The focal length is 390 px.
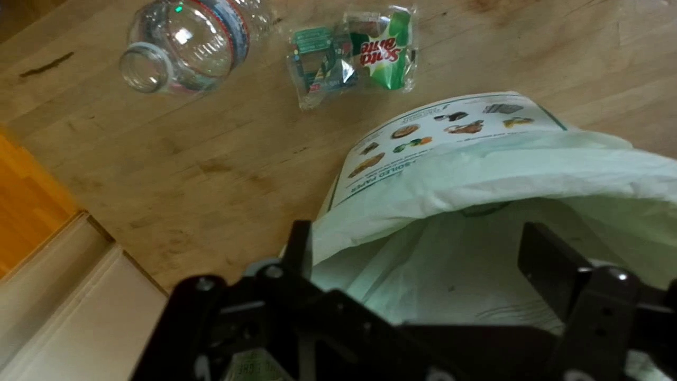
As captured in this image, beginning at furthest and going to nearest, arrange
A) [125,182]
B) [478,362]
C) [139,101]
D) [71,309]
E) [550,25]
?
[71,309] > [125,182] > [139,101] > [550,25] > [478,362]

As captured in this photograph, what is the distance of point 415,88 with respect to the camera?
15.82 inches

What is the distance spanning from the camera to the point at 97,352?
1.61 meters

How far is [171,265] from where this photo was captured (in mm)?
594

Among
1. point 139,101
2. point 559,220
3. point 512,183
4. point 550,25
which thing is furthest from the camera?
point 139,101

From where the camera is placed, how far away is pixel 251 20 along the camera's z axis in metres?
0.37

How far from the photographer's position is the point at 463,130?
31.4 centimetres

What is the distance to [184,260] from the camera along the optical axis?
0.59m

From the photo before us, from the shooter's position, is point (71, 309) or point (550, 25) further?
point (71, 309)

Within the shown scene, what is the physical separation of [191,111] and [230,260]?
23.4 cm

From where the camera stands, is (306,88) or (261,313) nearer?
(261,313)

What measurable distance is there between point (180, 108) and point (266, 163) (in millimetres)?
114

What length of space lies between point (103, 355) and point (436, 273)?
1773 millimetres

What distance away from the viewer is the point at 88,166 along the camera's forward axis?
1.658 ft

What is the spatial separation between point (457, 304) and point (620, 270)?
246 mm

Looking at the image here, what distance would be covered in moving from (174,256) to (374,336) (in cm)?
56.7

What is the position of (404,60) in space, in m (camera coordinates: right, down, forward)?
(0.060, -0.126, 0.371)

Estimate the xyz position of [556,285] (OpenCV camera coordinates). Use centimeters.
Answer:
(7.4, 3.2, 13.3)

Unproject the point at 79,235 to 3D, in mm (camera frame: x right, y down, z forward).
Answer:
(-1170, 196, 1737)

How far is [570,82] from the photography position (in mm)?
384

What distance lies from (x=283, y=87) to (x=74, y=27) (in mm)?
223

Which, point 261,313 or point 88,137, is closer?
point 261,313

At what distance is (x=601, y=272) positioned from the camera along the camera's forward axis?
0.380 feet
